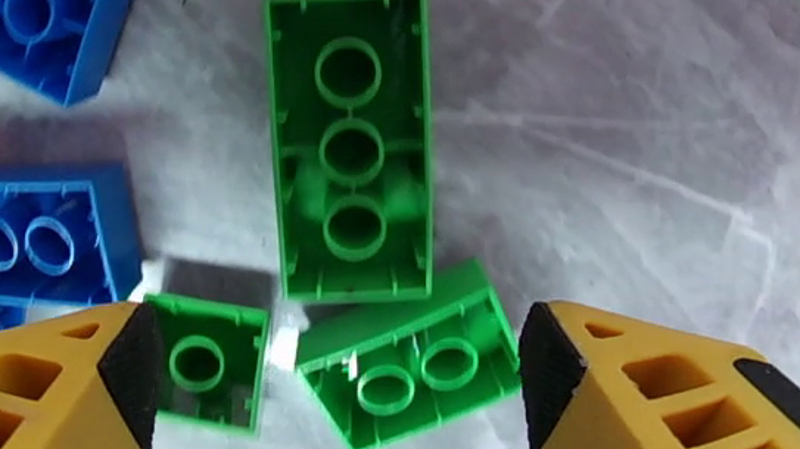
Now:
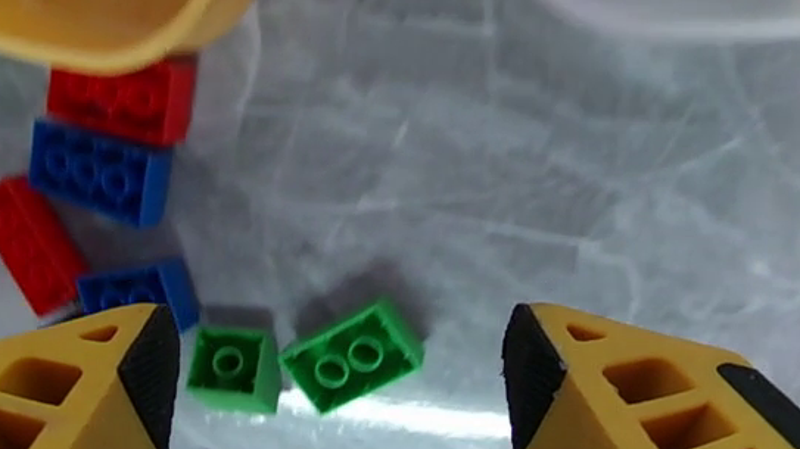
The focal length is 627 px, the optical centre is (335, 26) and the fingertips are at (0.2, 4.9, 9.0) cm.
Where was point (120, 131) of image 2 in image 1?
out of view
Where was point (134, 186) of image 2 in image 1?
[63, 24]
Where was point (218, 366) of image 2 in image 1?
[179, 369]
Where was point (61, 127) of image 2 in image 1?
out of view
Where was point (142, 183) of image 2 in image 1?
[82, 20]
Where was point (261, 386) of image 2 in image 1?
[257, 411]
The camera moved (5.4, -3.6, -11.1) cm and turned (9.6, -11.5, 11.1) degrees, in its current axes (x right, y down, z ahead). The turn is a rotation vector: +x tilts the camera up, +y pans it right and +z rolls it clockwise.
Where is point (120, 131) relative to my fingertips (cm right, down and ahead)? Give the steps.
Match in image 1: out of view, so can't triangulate
Depth by eye ≈ 24.5 cm
Right of the camera ≈ -8.9 cm
Down from the camera ≈ 4.3 cm
Offset = (right, down, depth) - fingertips = (-8.9, 4.3, 24.5) - (0.2, 4.9, 9.0) = (-9.1, -0.6, 15.5) cm
Is that point where the fingertips would close? no
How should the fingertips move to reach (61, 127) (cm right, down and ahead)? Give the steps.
Match in image 1: out of view, so can't triangulate
Depth by eye ≈ 25.0 cm
Right of the camera ≈ -12.0 cm
Down from the camera ≈ 4.4 cm
Offset = (right, down, depth) - fingertips = (-12.0, 4.4, 25.0) - (0.2, 4.9, 9.0) = (-12.2, -0.5, 16.0) cm
Is that point where the fingertips would close? no
